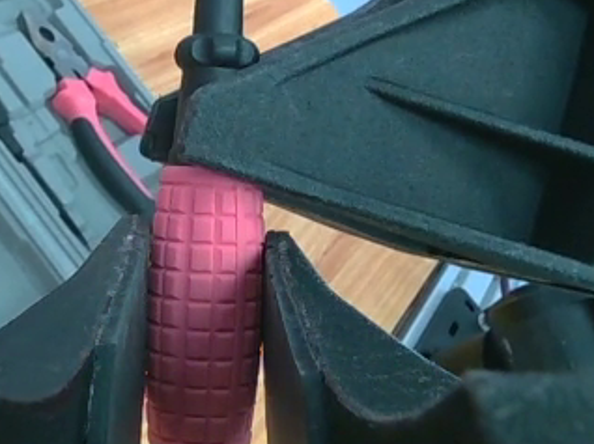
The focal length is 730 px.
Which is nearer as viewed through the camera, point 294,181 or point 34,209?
point 294,181

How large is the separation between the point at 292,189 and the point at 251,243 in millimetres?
13

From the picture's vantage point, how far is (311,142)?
126 millimetres

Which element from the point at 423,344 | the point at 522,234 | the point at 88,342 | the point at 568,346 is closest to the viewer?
the point at 88,342

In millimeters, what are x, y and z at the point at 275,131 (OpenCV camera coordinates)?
(-4, -15, 123)

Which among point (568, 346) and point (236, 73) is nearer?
point (236, 73)

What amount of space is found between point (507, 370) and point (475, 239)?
1.119 feet

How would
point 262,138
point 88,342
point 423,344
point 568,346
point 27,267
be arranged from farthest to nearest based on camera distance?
point 423,344 → point 568,346 → point 27,267 → point 262,138 → point 88,342

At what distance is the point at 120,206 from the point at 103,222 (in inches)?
0.65

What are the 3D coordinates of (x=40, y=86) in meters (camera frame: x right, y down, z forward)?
(-0.150, -0.079, 0.408)

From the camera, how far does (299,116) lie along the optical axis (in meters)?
0.12

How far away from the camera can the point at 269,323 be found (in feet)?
0.37

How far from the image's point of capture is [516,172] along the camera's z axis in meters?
0.15

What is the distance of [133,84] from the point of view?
1.474 feet

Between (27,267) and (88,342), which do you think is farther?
(27,267)

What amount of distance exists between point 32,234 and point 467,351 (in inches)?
11.46

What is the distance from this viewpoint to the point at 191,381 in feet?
0.42

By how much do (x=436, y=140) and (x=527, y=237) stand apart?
0.094 feet

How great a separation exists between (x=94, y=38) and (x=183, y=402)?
1.210 ft

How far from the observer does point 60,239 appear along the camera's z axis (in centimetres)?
37.2

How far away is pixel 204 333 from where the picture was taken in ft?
0.42

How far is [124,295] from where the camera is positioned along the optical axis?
0.10 meters

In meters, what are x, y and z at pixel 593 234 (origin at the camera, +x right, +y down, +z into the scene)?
(0.054, 0.002, 0.141)
